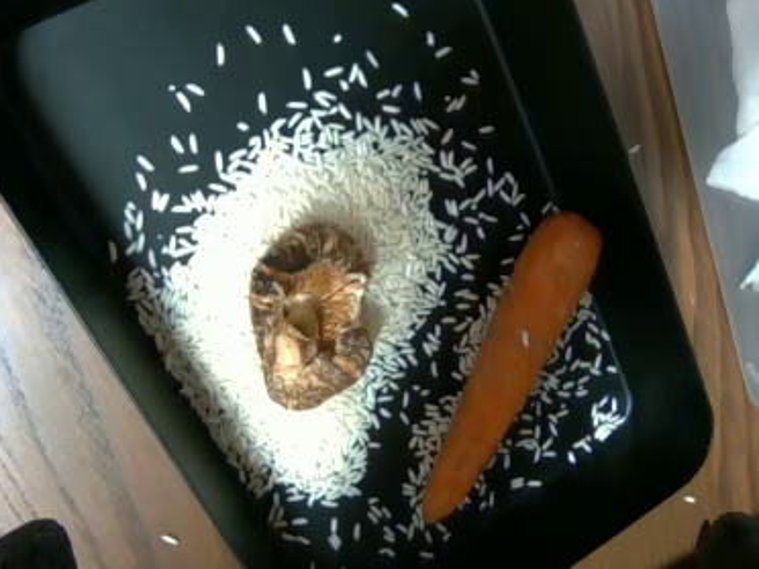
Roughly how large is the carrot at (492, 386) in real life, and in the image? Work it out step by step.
True span ≈ 13.5 cm
Endpoints: (422, 517), (582, 218)
Span in the image = √((582 − 422)² + (517 − 218)²) = 339 px
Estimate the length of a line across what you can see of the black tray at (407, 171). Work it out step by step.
True span ≈ 19.6 cm
Endpoints: (113, 364), (588, 54)
Span in the image = √((588 − 113)² + (364 − 54)²) = 567 px
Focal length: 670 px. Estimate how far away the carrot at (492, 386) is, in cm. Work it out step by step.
Depth = focal length × true span ÷ span in the image = 670 × 13.5 ÷ 339 = 26.7 cm
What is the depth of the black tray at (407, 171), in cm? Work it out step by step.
Depth = focal length × true span ÷ span in the image = 670 × 19.6 ÷ 567 = 23.2 cm
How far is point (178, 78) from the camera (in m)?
0.22
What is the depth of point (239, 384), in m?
0.25
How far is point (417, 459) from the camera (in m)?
0.28
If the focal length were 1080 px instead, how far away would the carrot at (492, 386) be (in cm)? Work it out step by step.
Depth = focal length × true span ÷ span in the image = 1080 × 13.5 ÷ 339 = 43.0 cm
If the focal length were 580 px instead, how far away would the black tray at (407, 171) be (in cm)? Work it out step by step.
Depth = focal length × true span ÷ span in the image = 580 × 19.6 ÷ 567 = 20.0 cm
